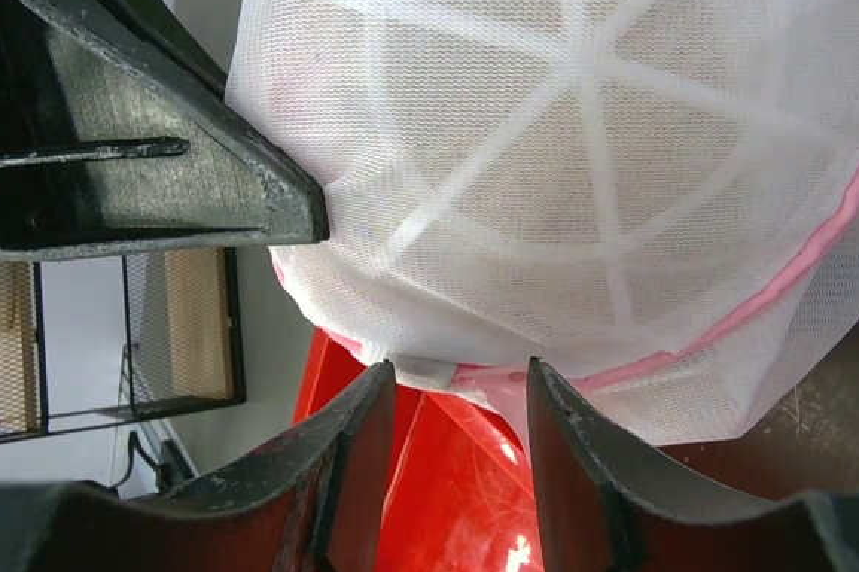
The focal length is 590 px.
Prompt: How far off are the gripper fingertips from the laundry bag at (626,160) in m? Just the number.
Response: 0.066

